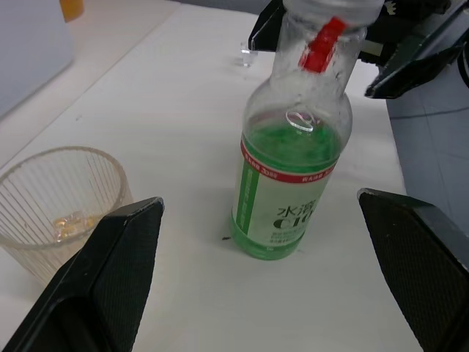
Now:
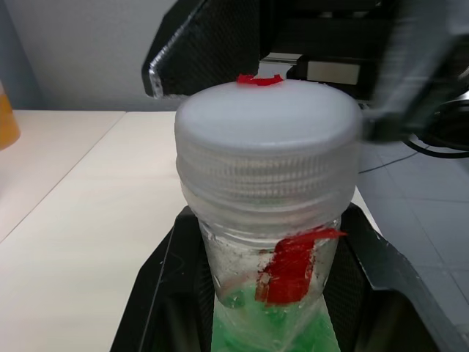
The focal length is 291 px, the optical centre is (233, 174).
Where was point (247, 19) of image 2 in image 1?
out of view
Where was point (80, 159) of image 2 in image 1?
[140, 41]
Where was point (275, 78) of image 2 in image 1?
out of view
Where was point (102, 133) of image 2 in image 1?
[159, 21]
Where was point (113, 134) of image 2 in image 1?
[169, 23]
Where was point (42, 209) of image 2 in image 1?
[110, 76]
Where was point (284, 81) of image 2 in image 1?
out of view
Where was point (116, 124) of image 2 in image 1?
[172, 14]
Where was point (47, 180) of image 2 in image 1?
[113, 54]
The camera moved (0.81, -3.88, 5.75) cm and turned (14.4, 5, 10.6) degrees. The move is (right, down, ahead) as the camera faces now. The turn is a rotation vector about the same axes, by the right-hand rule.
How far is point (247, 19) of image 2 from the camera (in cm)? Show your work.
Same point in image 1: out of view, so can't triangulate
Estimated depth ≈ 8.6 cm
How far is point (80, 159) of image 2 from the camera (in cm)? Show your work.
Same point in image 1: (140, 41)
Lens distortion: small
Corrected for the turn = (140, 41) rotated by (-14.4, -5, -10.6) degrees = (103, 139)
Disparity in x = 103 - 80 = 23 px
Pixels from centre = 103 - 233 = -130 px
Depth = (focal length * move right - pixels from centre * move ahead) / disparity = (291 * 0.81 - (-130) * 5.75) / 23 = (235.71 - (-747.5)) / 23 = 983.21 / 23 = 42.7 cm
